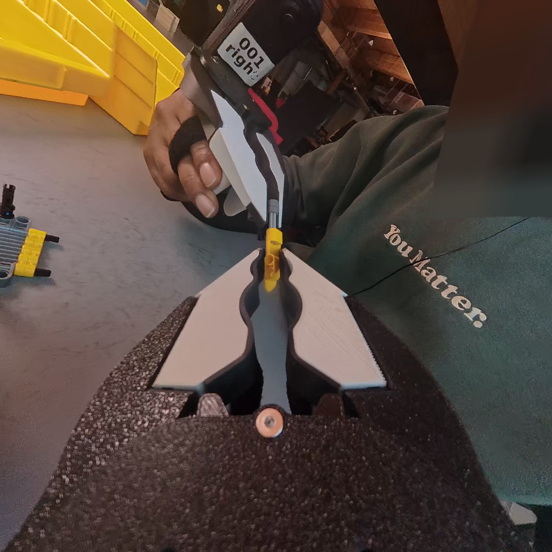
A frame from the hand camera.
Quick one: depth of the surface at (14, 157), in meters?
0.192 meters
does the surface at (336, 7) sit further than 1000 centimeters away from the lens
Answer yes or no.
No
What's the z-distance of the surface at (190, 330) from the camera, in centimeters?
8.0 centimeters
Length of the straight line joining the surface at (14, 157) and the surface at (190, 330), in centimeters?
24.8 centimeters
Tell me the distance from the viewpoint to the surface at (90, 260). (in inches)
7.0 inches
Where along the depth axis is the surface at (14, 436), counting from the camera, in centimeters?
10.3 centimeters
